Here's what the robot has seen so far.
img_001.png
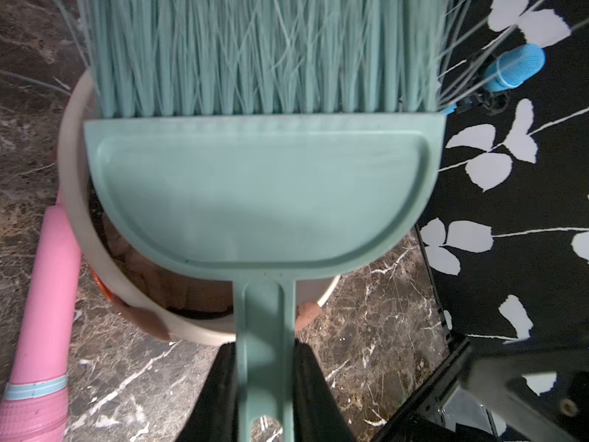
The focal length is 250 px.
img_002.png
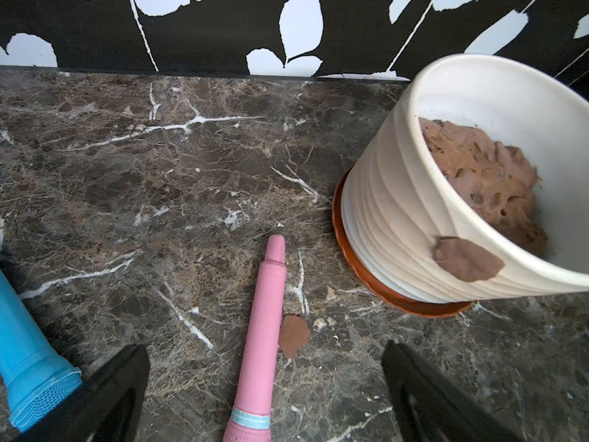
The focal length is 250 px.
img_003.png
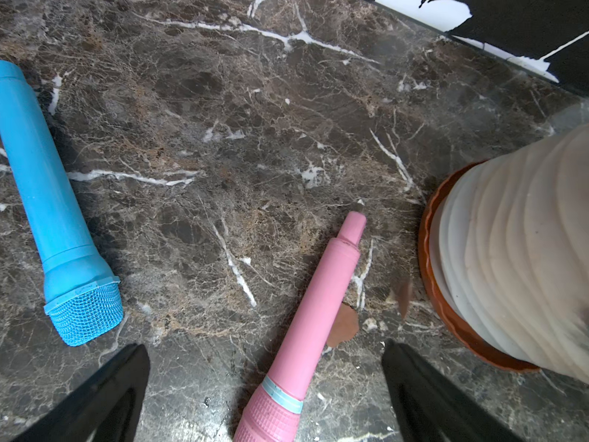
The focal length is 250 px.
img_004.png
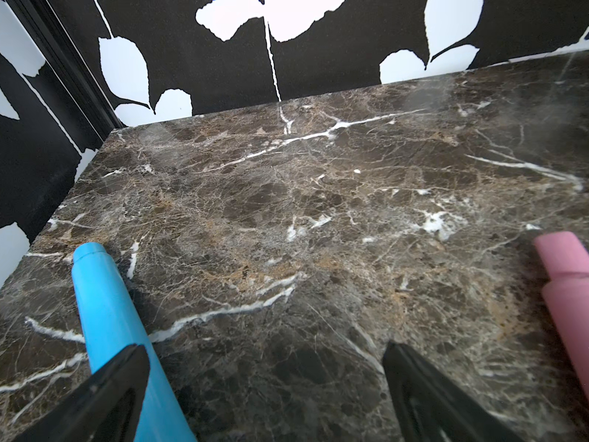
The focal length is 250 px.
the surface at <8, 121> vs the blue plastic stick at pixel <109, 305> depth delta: 90 mm.
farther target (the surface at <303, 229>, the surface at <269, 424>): The surface at <303, 229>.
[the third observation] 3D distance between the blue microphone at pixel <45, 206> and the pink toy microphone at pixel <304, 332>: 230 mm.
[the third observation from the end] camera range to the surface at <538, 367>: 344 mm.
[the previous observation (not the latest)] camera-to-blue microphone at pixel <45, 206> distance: 170 mm.
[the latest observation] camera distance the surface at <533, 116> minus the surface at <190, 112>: -109 mm.
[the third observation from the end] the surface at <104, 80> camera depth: 350 mm.
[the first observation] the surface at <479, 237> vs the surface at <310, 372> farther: The surface at <479, 237>.
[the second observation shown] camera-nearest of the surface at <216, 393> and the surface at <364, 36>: The surface at <216, 393>.
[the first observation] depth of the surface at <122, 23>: 69 mm.
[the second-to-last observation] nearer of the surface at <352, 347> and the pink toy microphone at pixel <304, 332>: The pink toy microphone at pixel <304, 332>.
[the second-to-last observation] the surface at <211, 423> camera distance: 216 mm.
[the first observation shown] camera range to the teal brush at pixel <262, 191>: 82 mm.
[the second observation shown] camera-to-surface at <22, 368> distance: 185 mm.
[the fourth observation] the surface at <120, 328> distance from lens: 147 mm.
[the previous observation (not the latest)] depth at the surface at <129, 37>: 239 mm.
